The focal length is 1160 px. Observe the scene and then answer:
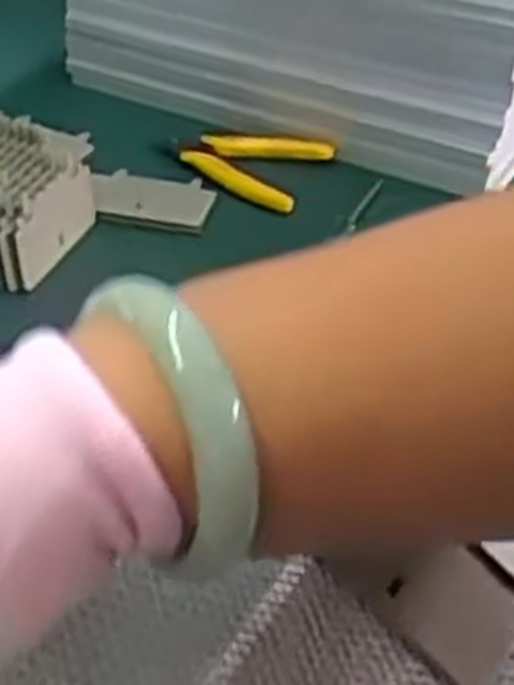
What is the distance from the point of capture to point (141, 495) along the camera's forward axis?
0.25 metres

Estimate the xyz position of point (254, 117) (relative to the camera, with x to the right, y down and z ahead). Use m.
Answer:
(-0.002, -0.153, 0.790)

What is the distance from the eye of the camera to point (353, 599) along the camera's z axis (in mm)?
363

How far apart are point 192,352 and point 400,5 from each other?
0.51 metres

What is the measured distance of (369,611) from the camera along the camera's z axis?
364 millimetres

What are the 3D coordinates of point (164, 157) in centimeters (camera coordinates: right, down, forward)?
(-6.2, -12.5, 77.7)

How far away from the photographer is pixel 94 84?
840 millimetres

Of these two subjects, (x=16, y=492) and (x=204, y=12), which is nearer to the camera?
(x=16, y=492)

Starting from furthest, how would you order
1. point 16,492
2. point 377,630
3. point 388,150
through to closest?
point 388,150, point 377,630, point 16,492

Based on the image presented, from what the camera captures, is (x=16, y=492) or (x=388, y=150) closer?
(x=16, y=492)

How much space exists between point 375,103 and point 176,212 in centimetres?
14.7

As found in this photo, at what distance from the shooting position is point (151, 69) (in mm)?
816

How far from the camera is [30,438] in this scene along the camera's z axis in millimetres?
235

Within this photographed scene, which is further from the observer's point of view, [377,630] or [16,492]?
[377,630]

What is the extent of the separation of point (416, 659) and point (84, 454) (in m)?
0.17

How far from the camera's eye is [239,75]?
2.556 feet

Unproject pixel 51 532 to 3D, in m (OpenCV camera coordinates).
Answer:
(-0.041, 0.038, 0.234)

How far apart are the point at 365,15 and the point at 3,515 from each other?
556 millimetres

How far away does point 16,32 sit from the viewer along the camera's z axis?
1137 mm

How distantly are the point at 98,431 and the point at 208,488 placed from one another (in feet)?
0.12

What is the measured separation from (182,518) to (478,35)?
514 millimetres

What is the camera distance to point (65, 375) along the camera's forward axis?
0.24 meters

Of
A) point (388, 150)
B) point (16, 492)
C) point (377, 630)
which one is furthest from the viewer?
point (388, 150)
